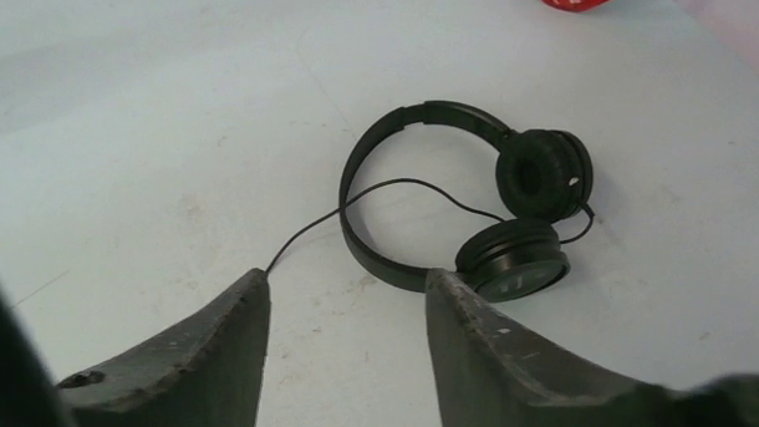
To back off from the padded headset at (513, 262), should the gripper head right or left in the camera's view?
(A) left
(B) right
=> (A) left
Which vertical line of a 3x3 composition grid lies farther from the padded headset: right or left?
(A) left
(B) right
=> (A) left
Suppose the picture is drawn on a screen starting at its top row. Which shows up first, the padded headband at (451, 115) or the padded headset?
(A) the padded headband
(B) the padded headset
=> (A) the padded headband
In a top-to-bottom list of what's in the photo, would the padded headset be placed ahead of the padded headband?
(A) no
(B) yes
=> (A) no
